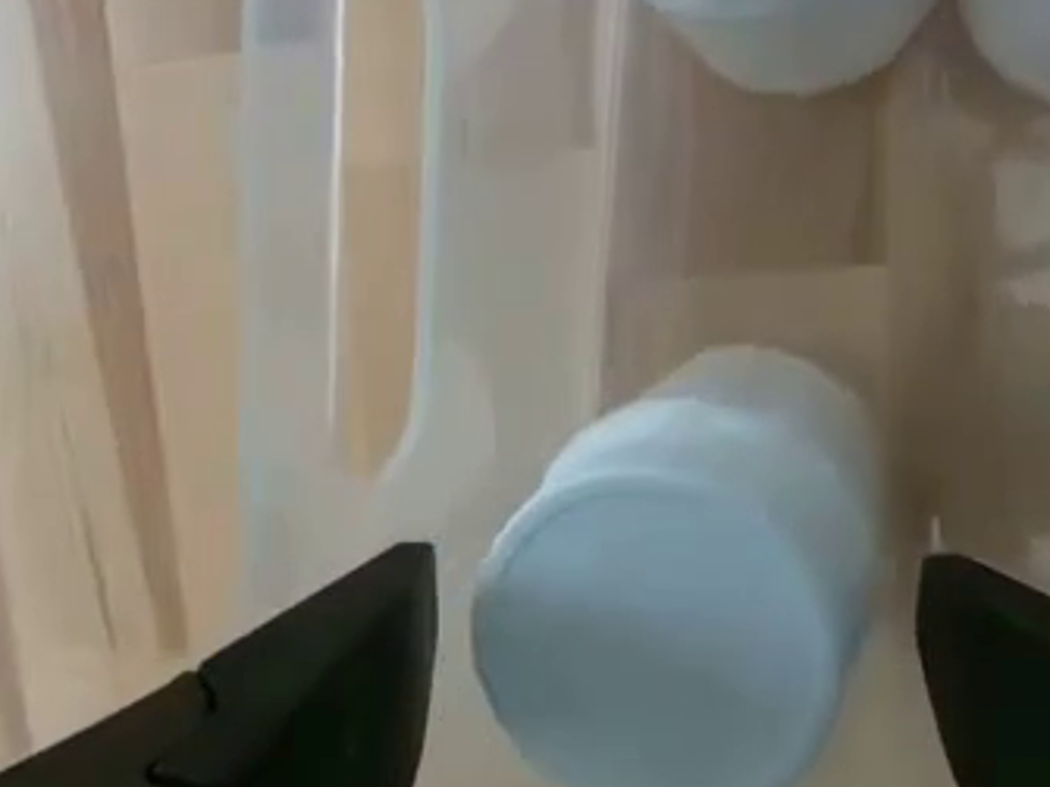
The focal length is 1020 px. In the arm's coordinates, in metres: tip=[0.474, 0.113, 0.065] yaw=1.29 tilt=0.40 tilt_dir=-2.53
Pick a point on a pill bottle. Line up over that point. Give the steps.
Pill bottle: pixel (672, 600)
Going straight down, the gripper lands at: (695, 605)
Error right in the picture ≈ 0.002 m
Error up in the picture ≈ 0.005 m
Picture right, in the arm's axes = (cos(yaw), sin(yaw)) = (cos(1.29), sin(1.29)) = (0.277, 0.961)
Picture up, in the arm's axes = (-sin(yaw), cos(yaw)) = (-0.961, 0.277)
Move = error right × picture right + error up × picture up = 0.002 × (0.277, 0.961) + 0.005 × (-0.961, 0.277) = (-0.004, 0.003) m
Target = tip + move = (0.474, 0.113) + (-0.004, 0.003) = (0.470, 0.116) m
Distance to move = √((-0.004)² + 0.003²) = 0.005 m
Lined up to begin with (within 0.02 m)? 0.005 < 0.02, so yes
